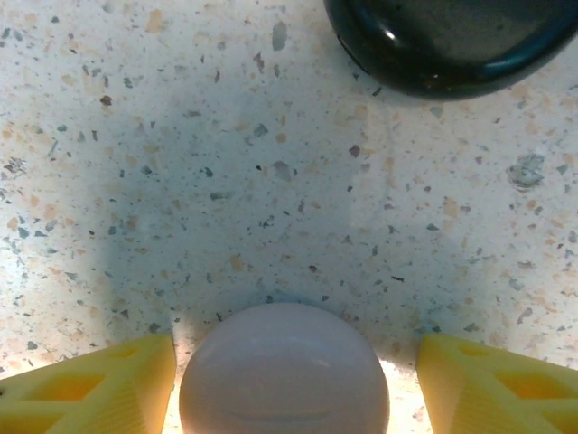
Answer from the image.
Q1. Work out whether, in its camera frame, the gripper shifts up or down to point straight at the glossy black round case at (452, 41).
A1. up

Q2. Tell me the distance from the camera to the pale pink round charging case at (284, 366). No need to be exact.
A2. 72 mm

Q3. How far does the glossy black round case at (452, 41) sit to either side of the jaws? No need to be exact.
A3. 25 mm right

